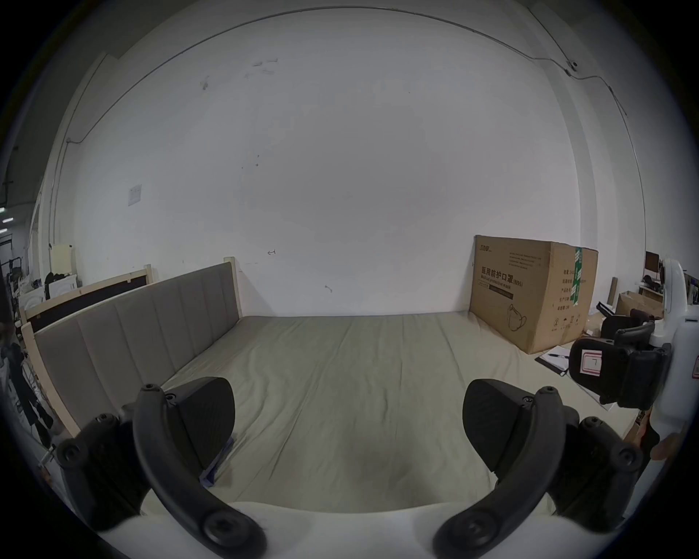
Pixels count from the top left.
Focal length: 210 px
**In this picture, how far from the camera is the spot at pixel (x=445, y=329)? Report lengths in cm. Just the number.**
97.3

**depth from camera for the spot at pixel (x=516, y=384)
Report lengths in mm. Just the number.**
497

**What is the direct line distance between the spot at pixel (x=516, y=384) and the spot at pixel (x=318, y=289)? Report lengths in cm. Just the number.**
107.8

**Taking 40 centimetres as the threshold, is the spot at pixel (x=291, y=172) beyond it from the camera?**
Yes

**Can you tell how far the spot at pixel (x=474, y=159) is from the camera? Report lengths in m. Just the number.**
1.021

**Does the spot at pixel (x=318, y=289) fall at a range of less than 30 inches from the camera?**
No

